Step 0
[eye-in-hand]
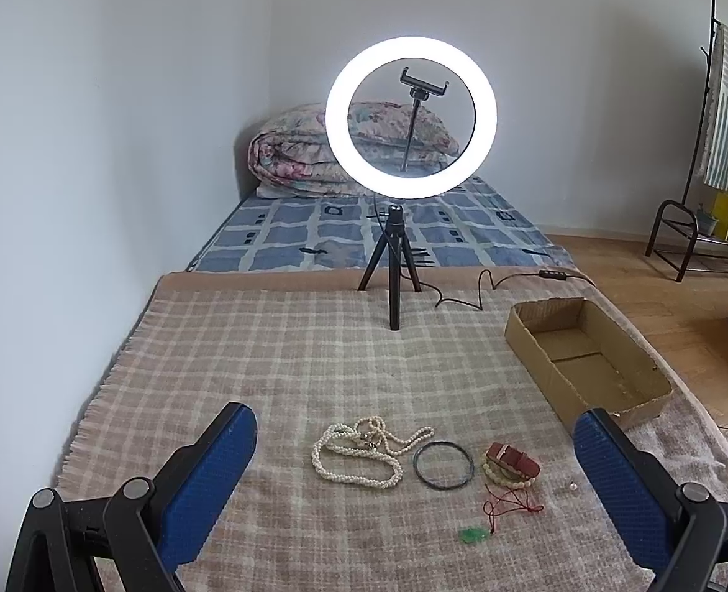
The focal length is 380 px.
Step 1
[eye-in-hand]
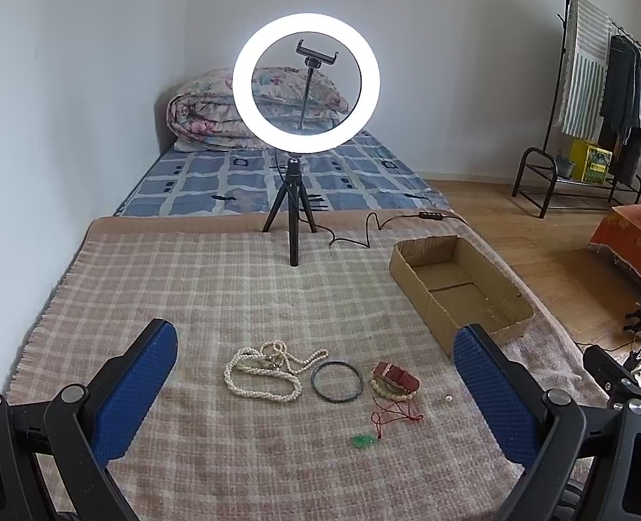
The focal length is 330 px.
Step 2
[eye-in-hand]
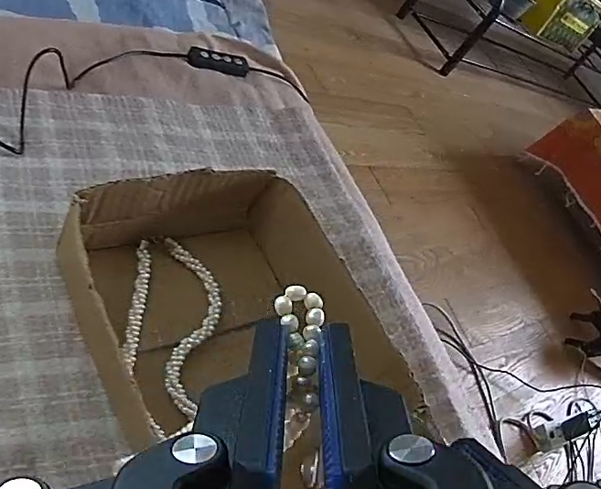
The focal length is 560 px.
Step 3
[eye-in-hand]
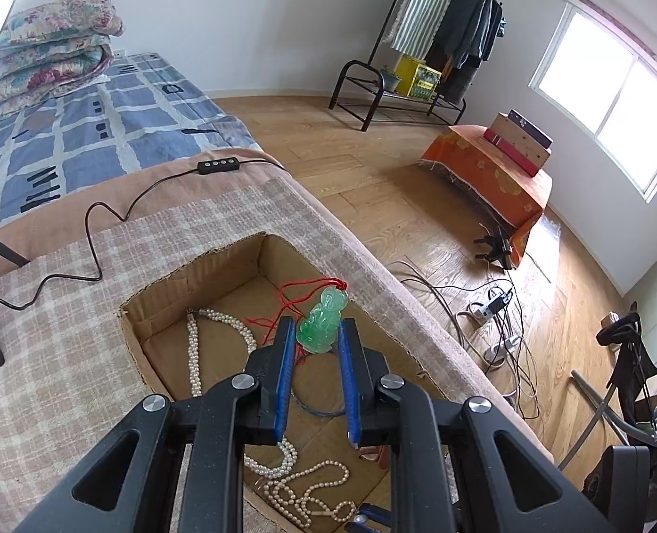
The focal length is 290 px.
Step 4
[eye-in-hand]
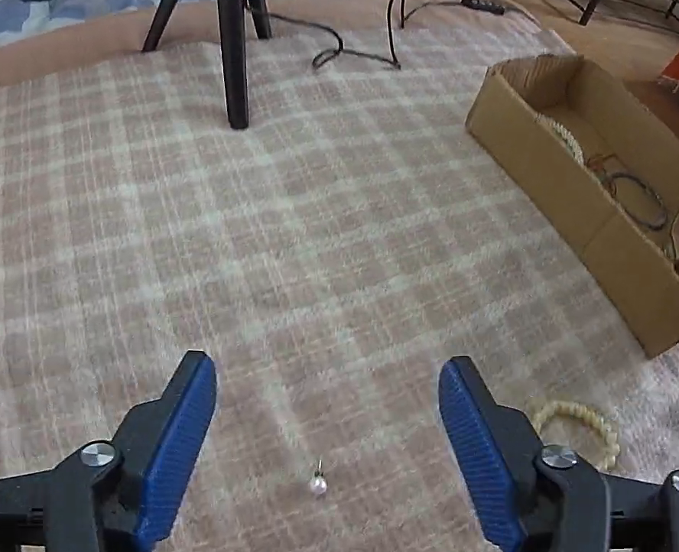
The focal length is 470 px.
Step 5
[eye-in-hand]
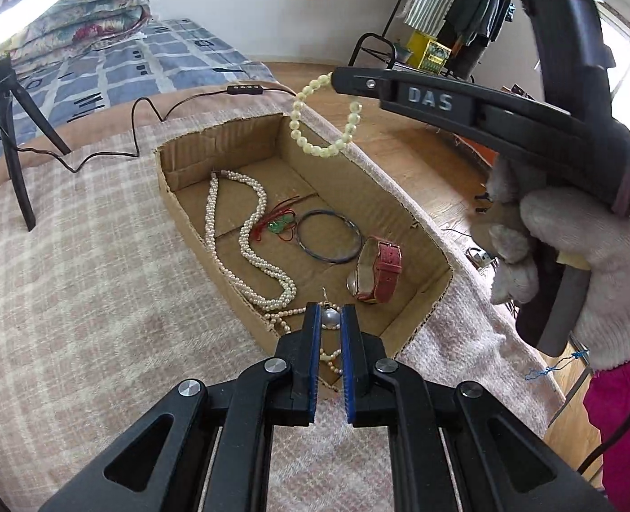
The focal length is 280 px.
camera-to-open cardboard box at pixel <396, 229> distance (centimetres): 27
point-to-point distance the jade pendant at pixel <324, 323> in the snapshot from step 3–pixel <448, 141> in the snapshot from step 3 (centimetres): 151
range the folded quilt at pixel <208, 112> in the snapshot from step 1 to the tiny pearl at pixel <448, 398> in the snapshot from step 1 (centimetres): 123
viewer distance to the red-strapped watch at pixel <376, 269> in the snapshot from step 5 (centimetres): 21
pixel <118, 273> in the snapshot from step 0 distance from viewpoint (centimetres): 57
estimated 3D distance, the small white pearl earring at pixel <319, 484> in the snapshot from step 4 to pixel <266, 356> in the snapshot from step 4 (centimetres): 7
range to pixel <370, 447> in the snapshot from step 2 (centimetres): 9
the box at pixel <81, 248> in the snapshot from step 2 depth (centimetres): 29
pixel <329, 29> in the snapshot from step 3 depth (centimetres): 138
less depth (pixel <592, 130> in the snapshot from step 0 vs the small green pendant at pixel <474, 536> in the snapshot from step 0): small green pendant at pixel <474, 536> in the snapshot from step 0
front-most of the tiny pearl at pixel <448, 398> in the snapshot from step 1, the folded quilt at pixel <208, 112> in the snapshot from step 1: tiny pearl
